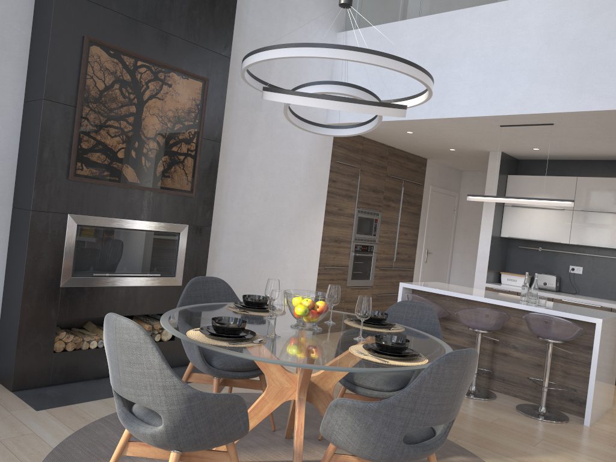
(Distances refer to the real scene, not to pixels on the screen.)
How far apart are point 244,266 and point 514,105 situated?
295 centimetres

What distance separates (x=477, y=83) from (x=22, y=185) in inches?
154

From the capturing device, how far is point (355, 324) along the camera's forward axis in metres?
3.09

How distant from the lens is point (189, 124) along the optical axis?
4337 mm

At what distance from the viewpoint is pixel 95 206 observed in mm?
3830

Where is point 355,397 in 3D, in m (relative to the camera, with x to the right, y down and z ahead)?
(0.29, 1.03, 3.31)

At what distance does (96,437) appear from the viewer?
2.96 metres

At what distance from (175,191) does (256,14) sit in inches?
82.1

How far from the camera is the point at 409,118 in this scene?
542 cm

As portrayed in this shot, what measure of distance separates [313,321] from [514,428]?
216 centimetres

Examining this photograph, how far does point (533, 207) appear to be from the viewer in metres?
6.61

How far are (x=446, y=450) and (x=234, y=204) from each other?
116 inches

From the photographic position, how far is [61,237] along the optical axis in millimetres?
3662

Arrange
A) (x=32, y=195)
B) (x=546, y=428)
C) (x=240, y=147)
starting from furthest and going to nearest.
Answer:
(x=240, y=147) > (x=546, y=428) > (x=32, y=195)

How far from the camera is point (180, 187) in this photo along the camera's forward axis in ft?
14.2

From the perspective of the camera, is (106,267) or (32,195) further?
(106,267)

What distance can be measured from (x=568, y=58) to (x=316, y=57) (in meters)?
3.10

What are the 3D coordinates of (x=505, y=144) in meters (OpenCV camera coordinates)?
(2.27, -1.00, 6.12)

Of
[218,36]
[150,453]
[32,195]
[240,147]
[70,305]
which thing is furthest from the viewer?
[240,147]

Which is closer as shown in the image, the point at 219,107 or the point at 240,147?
the point at 219,107

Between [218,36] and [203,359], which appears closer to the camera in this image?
[203,359]

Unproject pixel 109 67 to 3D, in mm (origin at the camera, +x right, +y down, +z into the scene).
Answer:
(-1412, -1164, 3788)

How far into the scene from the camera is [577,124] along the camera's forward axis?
15.8ft
